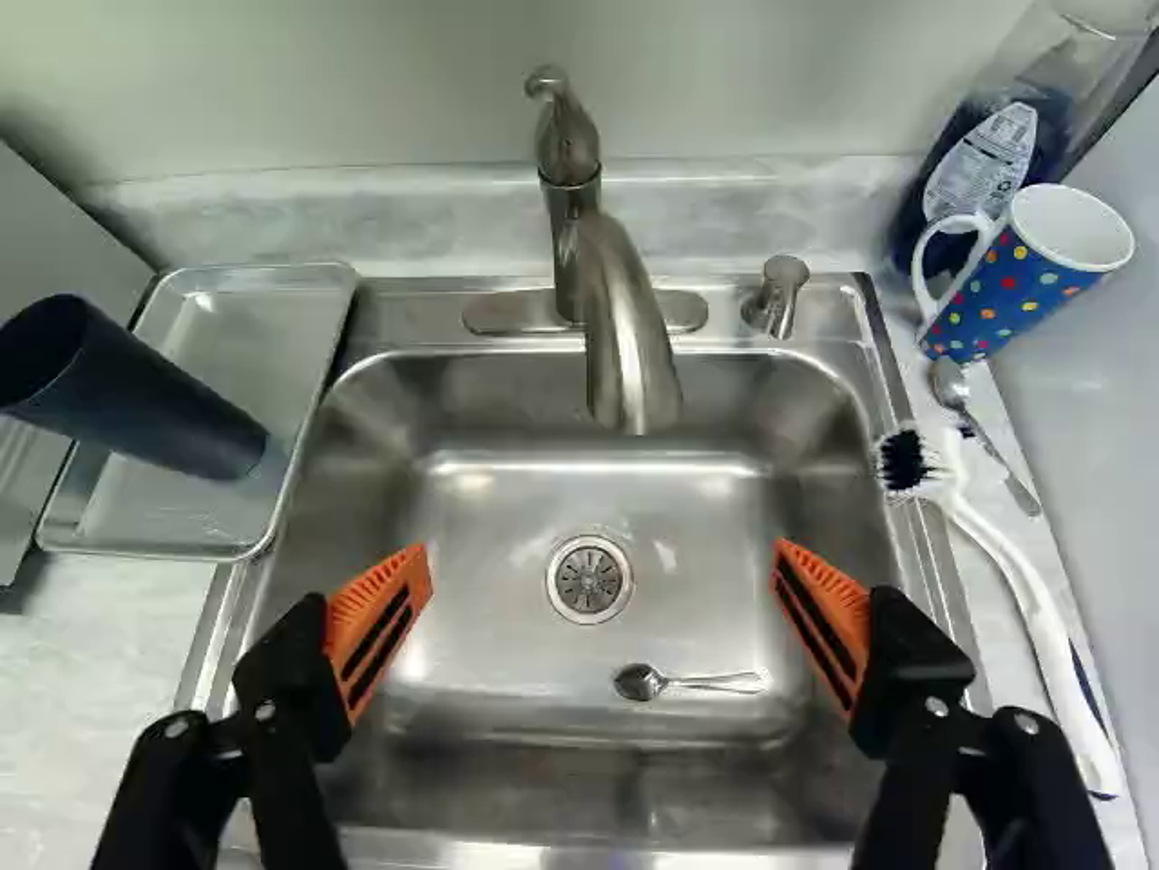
To pick up the drain at <589, 571>, how wide is it across? approximately 11.0 cm
Guess how far the faucet at <605, 298> is from the lens. approximately 21.9 cm
What's the distance from my viewpoint to the drain at <589, 571>? approximately 58.0 cm
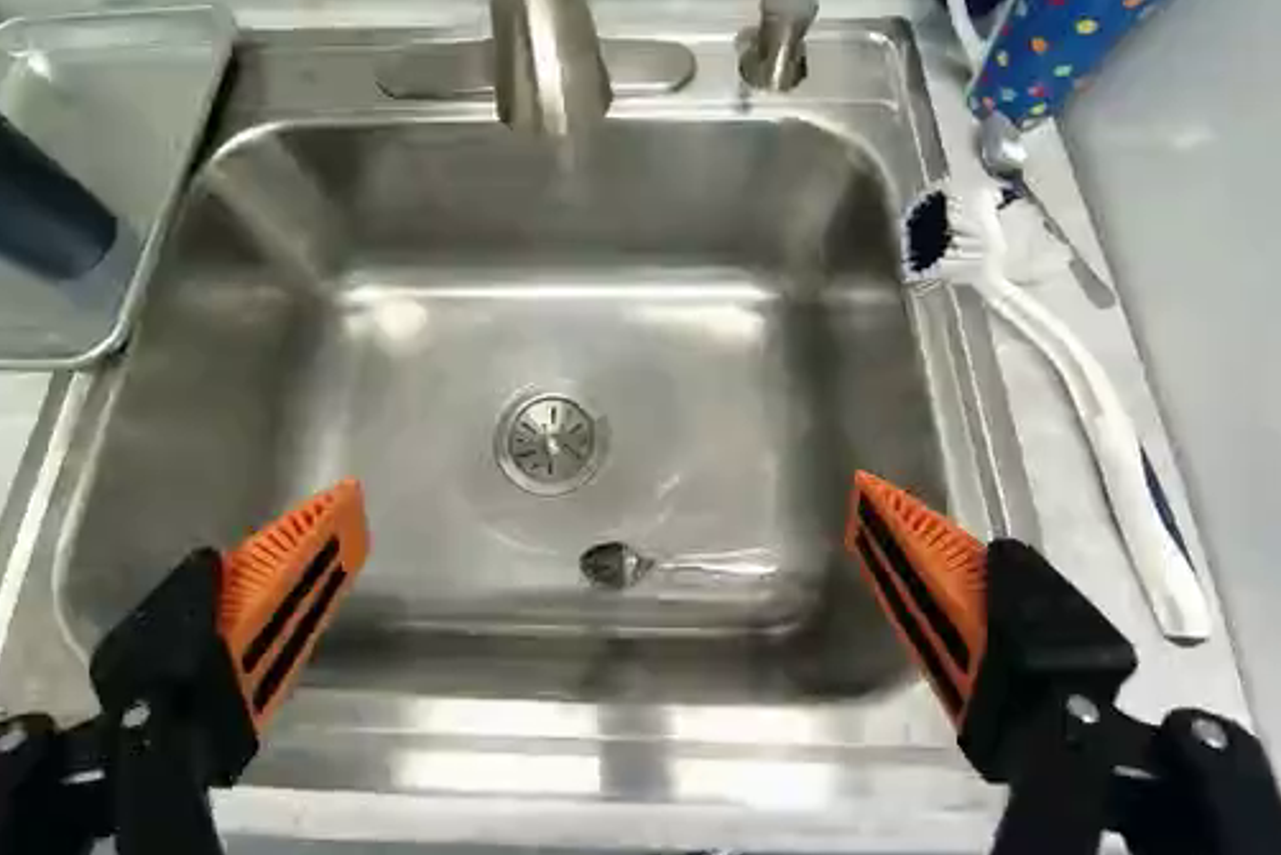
Guess how far the metal tray at <111, 90> is from the lens. approximately 51.6 cm
What's the distance from my viewpoint to the faucet at <555, 85>? approximately 25.6 cm
